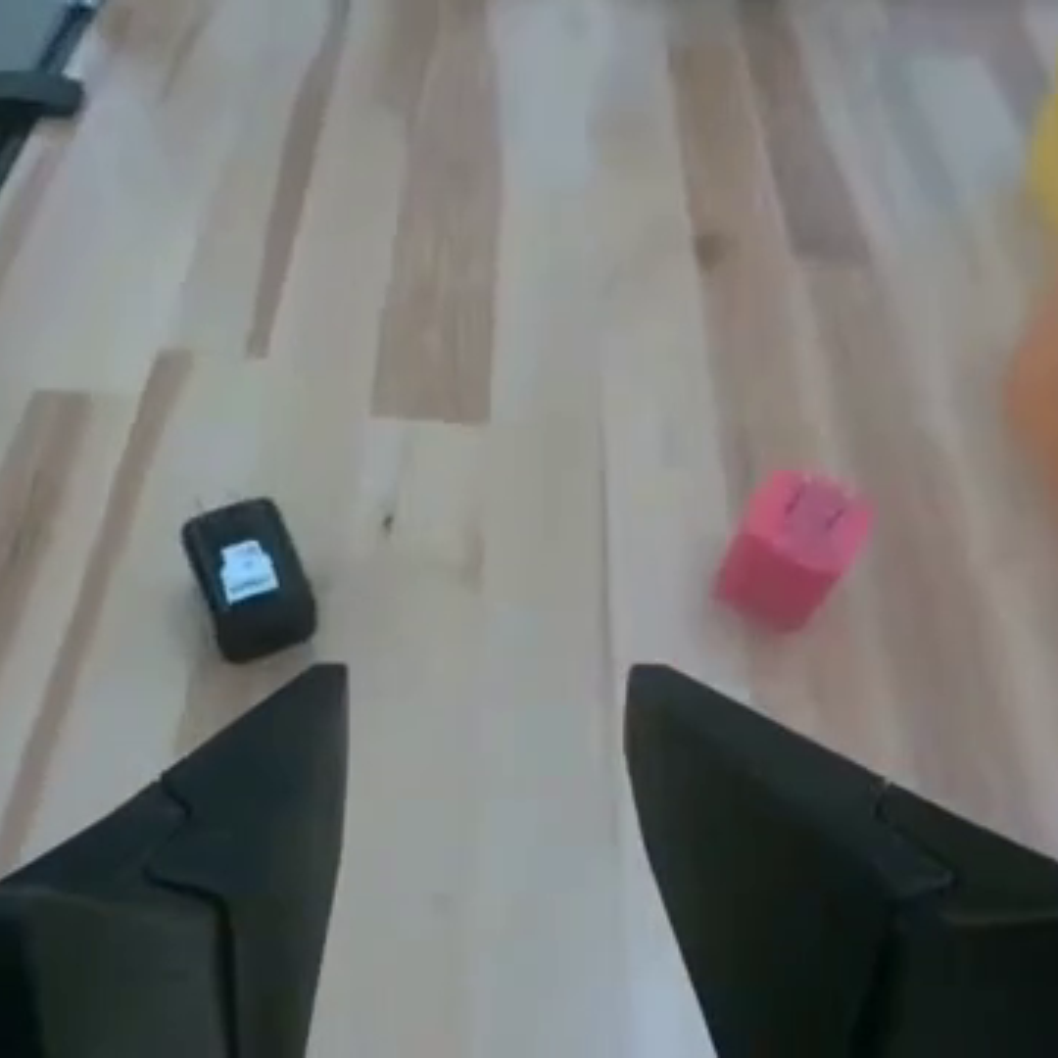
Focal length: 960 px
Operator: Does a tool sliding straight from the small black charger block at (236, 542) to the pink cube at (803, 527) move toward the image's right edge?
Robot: yes
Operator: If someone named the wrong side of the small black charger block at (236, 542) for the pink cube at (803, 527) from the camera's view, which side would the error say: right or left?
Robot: left
